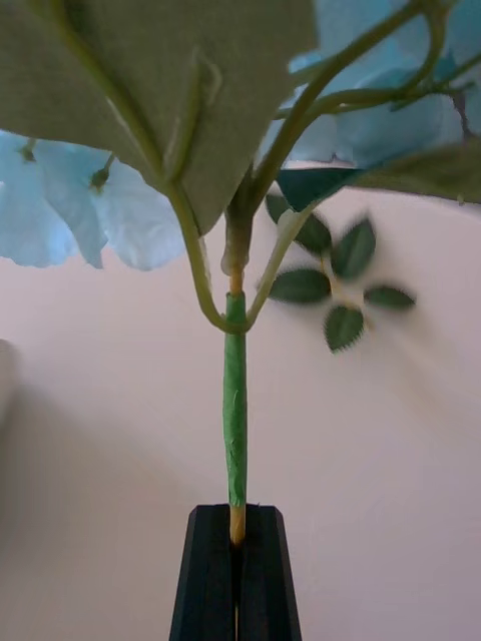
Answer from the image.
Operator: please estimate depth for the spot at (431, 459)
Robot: 30.6cm.
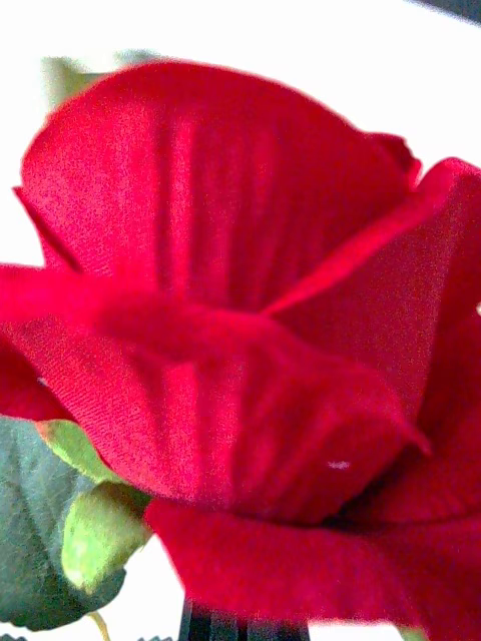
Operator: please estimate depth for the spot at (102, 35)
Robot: 20.8cm.
